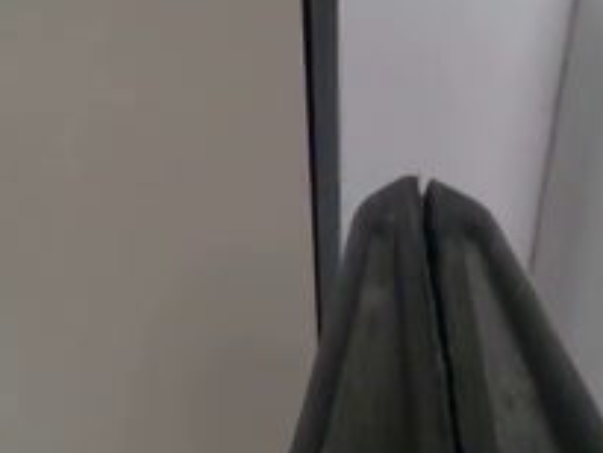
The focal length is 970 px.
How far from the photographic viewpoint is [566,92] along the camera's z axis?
671 millimetres

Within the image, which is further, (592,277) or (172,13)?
(592,277)

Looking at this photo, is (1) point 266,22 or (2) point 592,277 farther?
(2) point 592,277

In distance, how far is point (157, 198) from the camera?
41.4 cm

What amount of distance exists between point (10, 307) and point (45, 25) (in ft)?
0.513

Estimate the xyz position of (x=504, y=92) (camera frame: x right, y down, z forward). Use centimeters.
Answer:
(14.8, -9.7, 69.4)

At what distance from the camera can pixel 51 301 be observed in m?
0.457

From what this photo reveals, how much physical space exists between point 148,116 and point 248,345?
14.2cm

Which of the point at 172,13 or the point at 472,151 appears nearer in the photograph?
the point at 172,13

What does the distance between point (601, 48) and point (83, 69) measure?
13.55 inches

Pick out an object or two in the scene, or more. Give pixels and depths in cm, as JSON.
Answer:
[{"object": "door", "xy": [54, 301], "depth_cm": 45.7}]

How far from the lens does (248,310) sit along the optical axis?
460 mm

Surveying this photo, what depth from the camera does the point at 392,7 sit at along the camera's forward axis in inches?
25.60

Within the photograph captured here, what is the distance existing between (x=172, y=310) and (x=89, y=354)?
2.16 inches

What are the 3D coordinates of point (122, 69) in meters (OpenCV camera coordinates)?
(-0.068, -0.060, 0.371)

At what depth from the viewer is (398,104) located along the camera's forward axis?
70.3cm

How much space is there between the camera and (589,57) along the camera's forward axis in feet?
2.008

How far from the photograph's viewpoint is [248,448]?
535 millimetres
